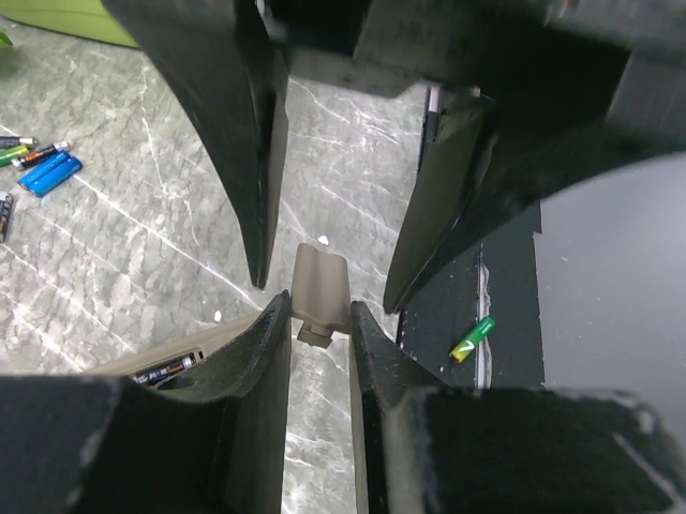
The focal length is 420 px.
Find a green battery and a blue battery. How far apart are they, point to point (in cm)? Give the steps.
Green battery: at (487, 323), depth ≈ 32.3 cm
Blue battery: at (29, 179), depth ≈ 32.5 cm
Gap across the image ≈ 37.4 cm
Depth gap = 32.5 − 32.3 = 0.2 cm
Straight-line distance = √(gap across the image² + depth gap²) = √(37.4² + 0.2²) = 37.4 cm
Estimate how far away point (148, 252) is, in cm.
32.2
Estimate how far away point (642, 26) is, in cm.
6.2
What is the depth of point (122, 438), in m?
0.039
